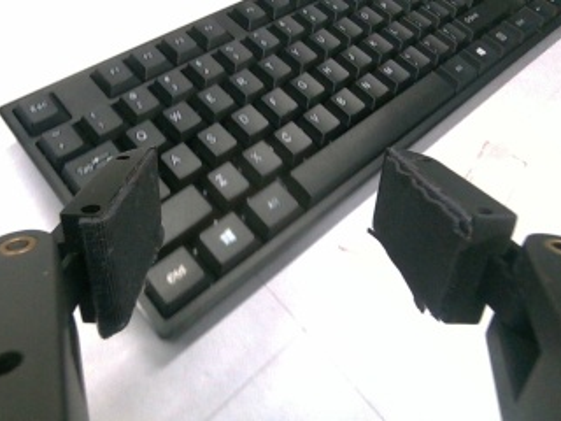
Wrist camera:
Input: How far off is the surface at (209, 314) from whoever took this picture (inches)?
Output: I'd say 5.7in.
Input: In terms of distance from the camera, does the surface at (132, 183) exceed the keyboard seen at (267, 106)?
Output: no
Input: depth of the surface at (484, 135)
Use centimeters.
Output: 22.2cm from the camera.
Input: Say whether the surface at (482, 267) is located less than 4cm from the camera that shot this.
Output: no
